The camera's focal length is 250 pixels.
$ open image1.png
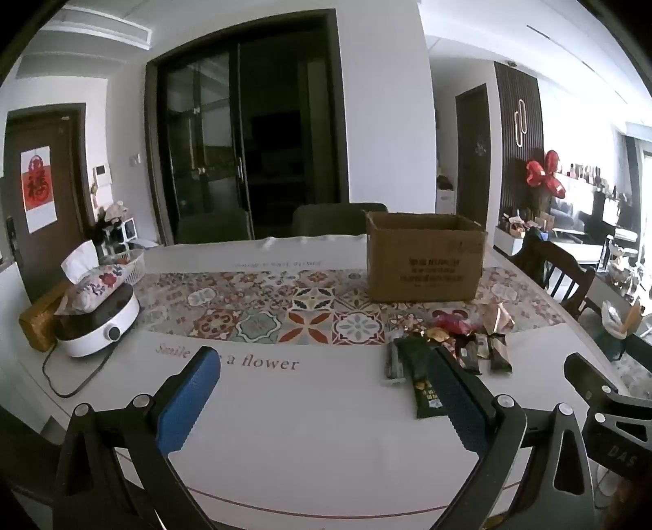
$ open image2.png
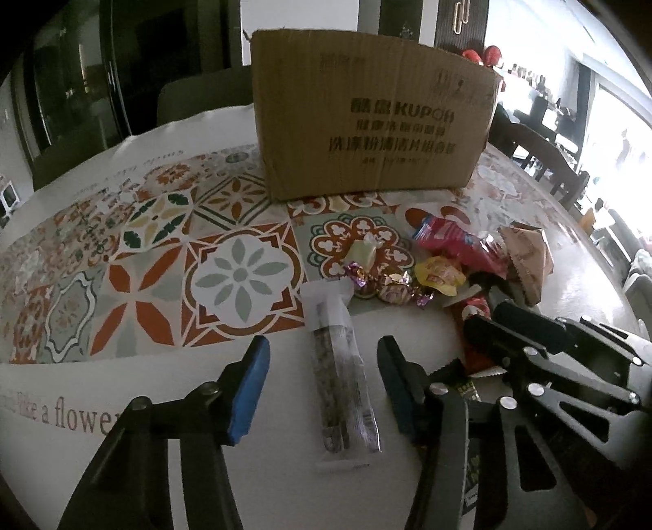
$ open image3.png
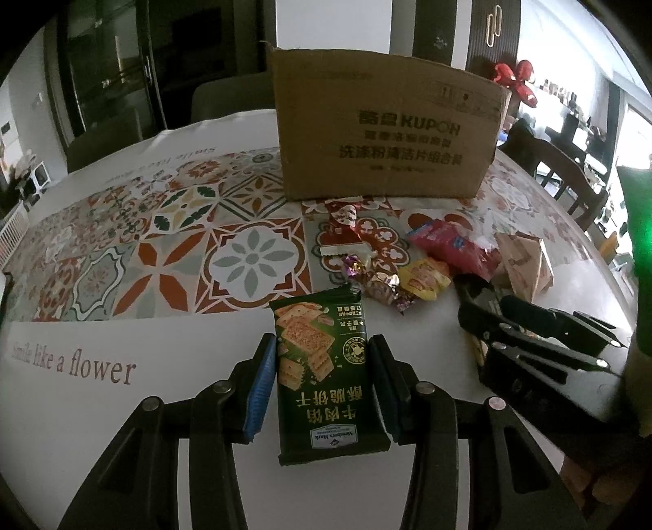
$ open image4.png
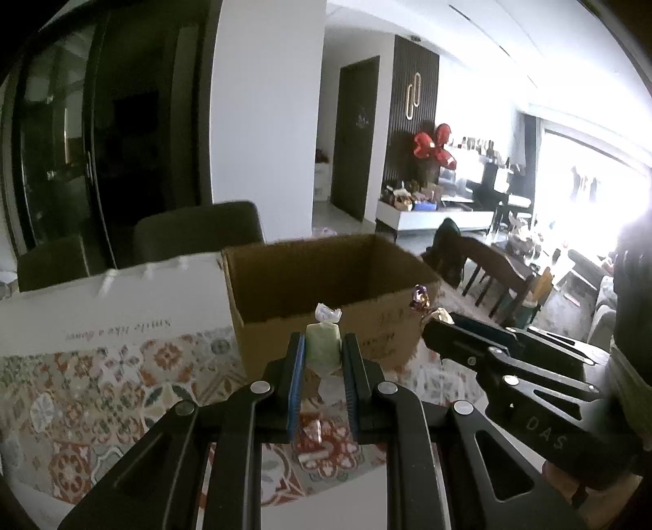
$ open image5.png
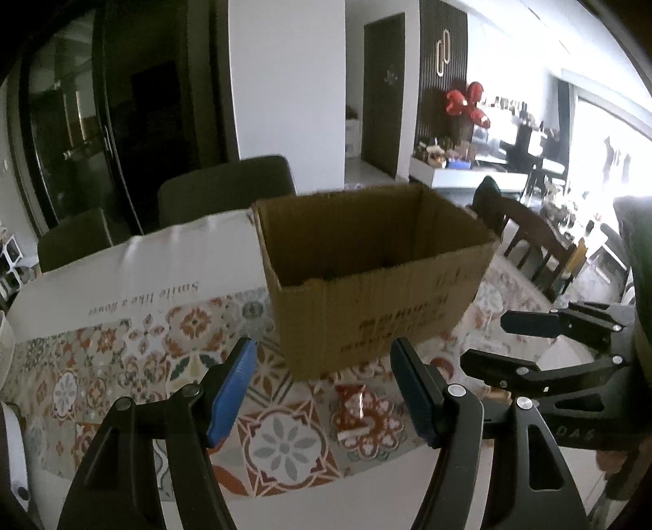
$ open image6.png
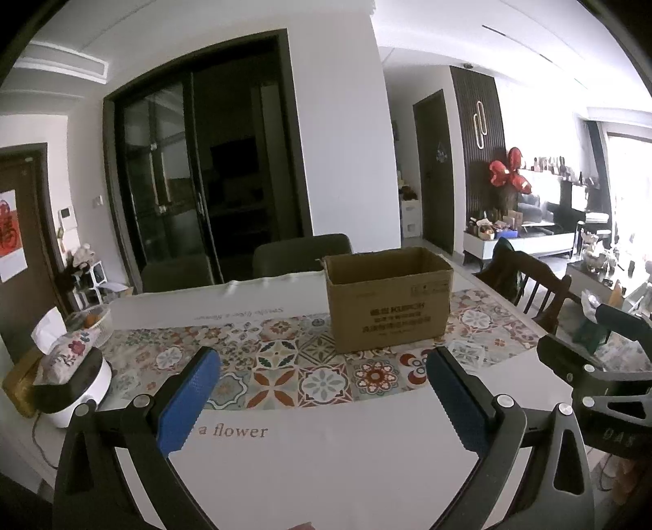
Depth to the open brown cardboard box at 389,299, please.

0.42 m.

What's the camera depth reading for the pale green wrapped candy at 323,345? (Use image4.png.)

0.12 m.

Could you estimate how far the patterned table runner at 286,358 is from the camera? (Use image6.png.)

0.47 m.

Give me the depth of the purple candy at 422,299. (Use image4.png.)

0.16 m.

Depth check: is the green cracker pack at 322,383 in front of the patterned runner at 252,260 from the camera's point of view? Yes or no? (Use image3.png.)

Yes.

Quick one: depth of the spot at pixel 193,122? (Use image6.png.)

1.35 m.

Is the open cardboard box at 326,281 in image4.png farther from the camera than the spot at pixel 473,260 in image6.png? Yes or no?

No.

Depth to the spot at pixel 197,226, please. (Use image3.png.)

0.23 m.

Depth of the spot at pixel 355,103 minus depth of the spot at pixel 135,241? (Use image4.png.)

2.10 m.

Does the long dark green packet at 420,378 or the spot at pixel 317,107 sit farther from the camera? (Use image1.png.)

The spot at pixel 317,107.

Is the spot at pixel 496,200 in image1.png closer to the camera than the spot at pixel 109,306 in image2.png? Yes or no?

No.

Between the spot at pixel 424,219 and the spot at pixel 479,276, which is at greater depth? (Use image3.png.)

The spot at pixel 424,219.

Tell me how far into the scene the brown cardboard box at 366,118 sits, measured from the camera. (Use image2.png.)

0.17 m.

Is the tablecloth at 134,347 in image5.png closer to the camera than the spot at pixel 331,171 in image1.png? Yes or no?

Yes.

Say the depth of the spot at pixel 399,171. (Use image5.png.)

2.59 m.

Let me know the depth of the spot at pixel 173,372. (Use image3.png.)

0.13 m.

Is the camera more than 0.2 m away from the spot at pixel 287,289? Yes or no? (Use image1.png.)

Yes.

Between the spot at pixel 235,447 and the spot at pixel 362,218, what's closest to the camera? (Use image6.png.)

The spot at pixel 235,447.

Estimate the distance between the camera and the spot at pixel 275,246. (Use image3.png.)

0.21 m.

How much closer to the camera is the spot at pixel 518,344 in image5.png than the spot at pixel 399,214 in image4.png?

2.01 m.

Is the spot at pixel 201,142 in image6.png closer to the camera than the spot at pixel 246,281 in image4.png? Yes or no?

No.

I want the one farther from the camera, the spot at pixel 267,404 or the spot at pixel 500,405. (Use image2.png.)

The spot at pixel 267,404.

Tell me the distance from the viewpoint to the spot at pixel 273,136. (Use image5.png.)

1.14 m.

